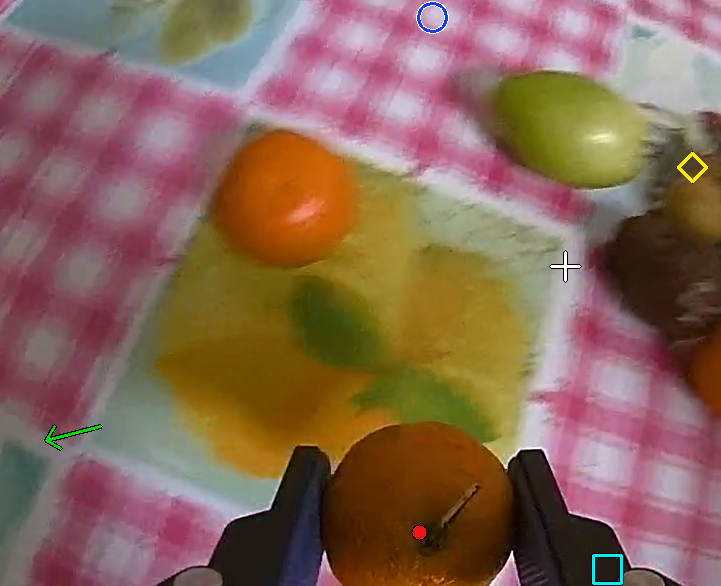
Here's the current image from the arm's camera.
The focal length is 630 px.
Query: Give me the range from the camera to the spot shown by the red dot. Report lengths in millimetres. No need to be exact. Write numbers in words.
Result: ninety-three millimetres
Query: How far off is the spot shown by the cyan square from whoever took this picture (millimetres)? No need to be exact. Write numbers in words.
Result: seventy-five millimetres
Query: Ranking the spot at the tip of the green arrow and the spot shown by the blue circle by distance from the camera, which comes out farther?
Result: the spot shown by the blue circle
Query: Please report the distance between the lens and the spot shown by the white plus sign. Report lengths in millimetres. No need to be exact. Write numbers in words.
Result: two hundred millimetres
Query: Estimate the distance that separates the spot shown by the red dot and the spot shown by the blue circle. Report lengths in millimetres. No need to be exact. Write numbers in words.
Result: two hundred six millimetres
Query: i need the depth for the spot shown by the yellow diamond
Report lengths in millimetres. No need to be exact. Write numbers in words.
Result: two hundred twenty-five millimetres
